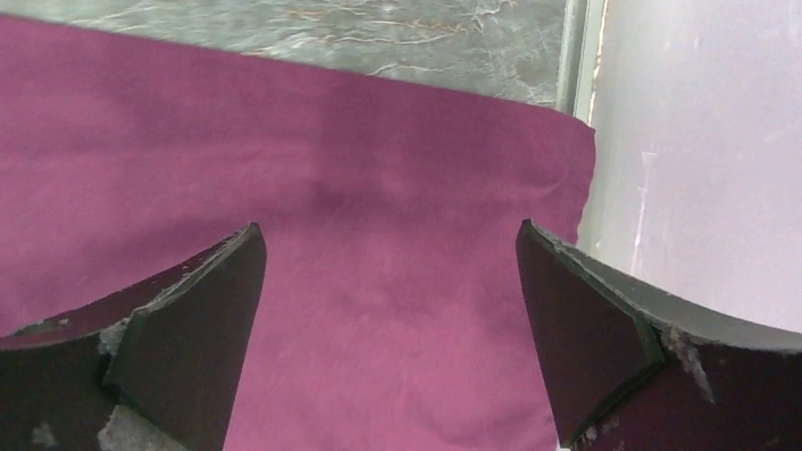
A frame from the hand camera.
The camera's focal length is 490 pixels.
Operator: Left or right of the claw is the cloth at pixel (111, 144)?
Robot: Left
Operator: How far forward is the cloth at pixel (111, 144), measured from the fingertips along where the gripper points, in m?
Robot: ~0.041 meters
